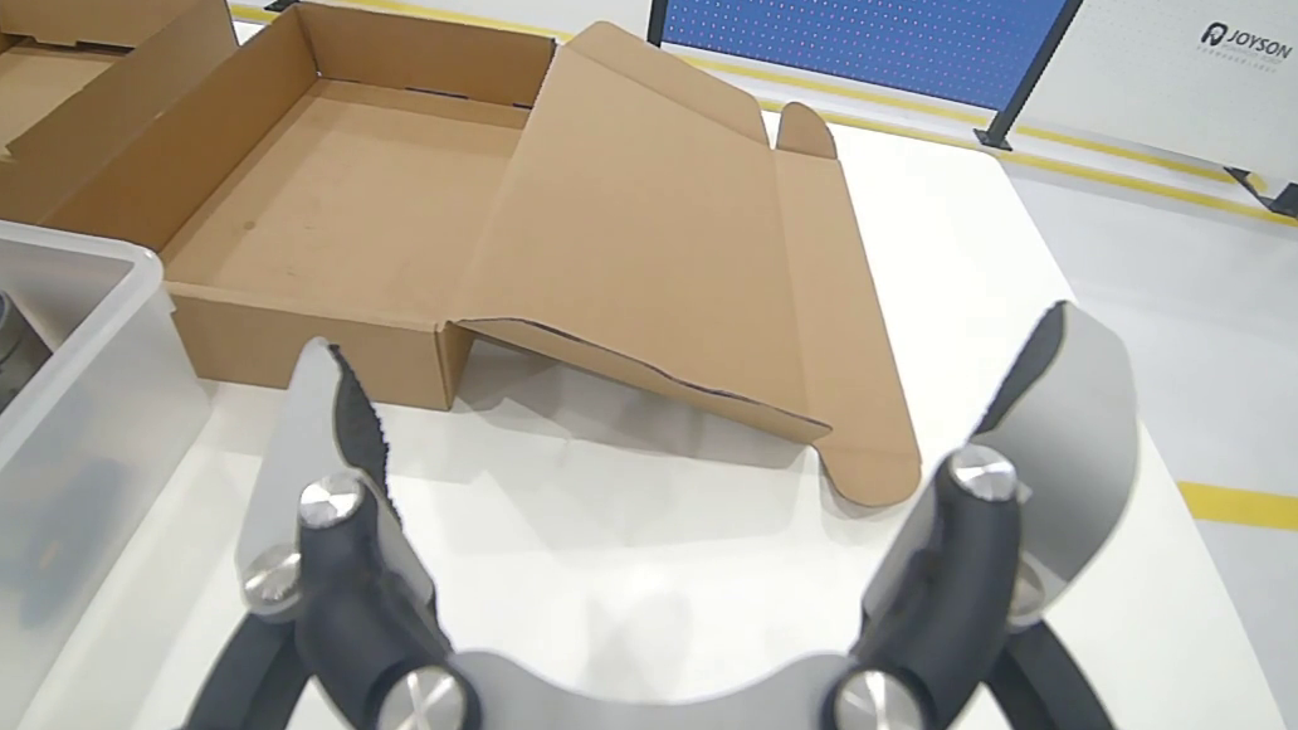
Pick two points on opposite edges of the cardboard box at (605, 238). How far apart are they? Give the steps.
Actual span: about 47.7 cm
Edges: (131, 147), (873, 290)
Apparent span = sqrt((873 - 131)^2 + (290 - 147)^2) = 756 px
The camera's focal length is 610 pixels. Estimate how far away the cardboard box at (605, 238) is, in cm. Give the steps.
Depth = focal length * actual span / apparent span = 610 * 47.7 / 756 = 38.5 cm
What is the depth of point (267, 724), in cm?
7.2
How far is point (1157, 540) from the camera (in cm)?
32.4
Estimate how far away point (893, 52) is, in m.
2.291
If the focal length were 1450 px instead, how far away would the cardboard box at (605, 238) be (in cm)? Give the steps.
Depth = focal length * actual span / apparent span = 1450 * 47.7 / 756 = 91.5 cm
